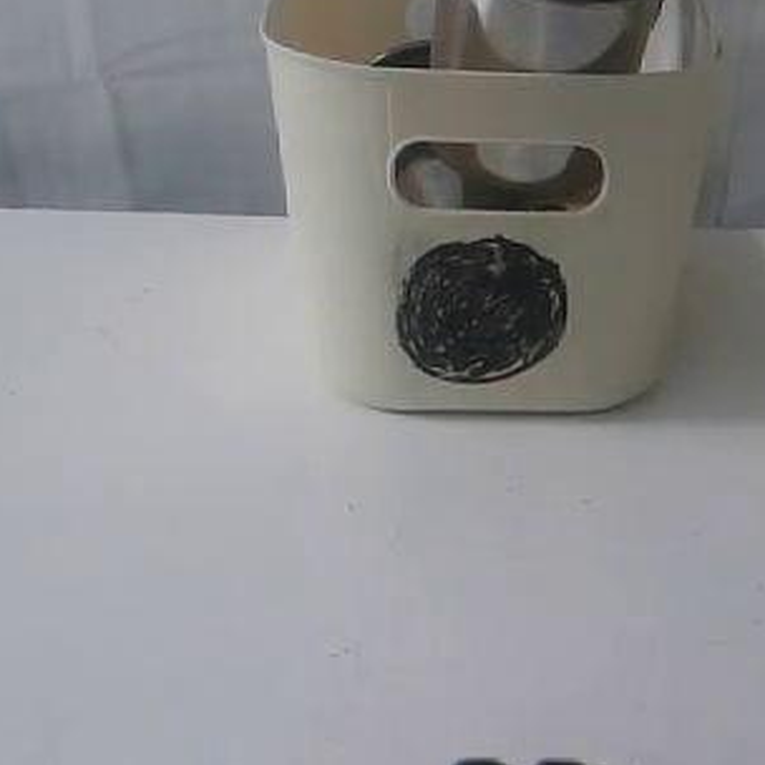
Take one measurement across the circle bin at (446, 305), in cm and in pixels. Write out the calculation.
True size ≈ 15.6 cm
Edge pixels: (288, 192), (698, 192)
Size in pixels = 698 - 288 = 410 px
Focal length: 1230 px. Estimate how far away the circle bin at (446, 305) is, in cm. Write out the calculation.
Distance from the camera = focal length × true size / size in pixels = 1230 × 15.6 / 410 = 46.8 cm
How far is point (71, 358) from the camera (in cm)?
55.0
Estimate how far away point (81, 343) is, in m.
0.56
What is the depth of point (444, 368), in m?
0.50
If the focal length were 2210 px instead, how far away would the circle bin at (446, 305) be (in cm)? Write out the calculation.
Distance from the camera = focal length × true size / size in pixels = 2210 × 15.6 / 410 = 84.1 cm
